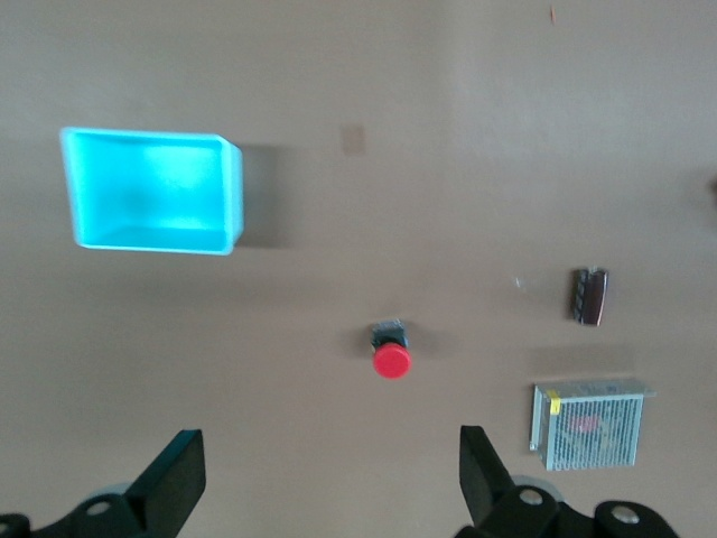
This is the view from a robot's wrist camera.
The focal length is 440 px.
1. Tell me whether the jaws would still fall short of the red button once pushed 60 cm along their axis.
no
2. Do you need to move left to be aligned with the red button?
no
